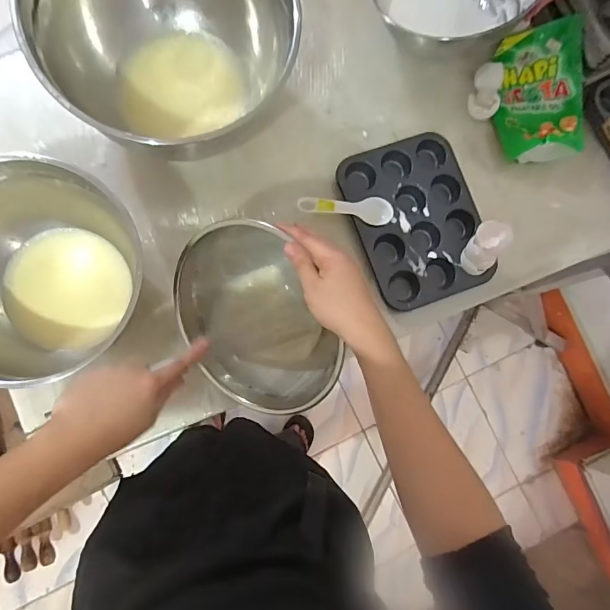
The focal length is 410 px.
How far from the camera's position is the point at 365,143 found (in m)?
0.674

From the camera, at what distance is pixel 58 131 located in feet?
2.006

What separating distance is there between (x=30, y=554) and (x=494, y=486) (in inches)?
54.98

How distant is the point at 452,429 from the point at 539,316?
45.5cm

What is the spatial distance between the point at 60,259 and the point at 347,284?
41.6 cm

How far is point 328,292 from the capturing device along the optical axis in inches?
14.67

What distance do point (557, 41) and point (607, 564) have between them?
141.5cm

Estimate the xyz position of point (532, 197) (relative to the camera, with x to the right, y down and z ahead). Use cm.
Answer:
(36.5, -17.0, 68.0)

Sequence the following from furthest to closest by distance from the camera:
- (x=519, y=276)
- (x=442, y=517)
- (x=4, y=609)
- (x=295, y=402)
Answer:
(x=4, y=609)
(x=519, y=276)
(x=295, y=402)
(x=442, y=517)

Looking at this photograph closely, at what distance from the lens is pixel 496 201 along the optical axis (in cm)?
68.4

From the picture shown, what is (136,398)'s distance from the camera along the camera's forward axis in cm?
34.3

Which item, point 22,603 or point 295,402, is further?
point 22,603

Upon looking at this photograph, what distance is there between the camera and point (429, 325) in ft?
4.515

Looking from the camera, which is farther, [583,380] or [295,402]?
[583,380]

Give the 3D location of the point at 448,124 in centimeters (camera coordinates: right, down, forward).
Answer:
(23.8, -29.7, 70.9)

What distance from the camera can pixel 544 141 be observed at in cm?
66.0

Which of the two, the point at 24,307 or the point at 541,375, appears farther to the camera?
the point at 541,375

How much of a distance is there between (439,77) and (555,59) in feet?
0.588

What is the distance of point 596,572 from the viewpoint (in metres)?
1.241

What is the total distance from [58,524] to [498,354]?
141.1 centimetres

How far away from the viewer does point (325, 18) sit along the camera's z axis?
26.48 inches

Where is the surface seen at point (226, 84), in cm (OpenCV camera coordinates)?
(-12.0, -33.1, 63.5)

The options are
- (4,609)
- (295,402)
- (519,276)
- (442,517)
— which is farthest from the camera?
(4,609)
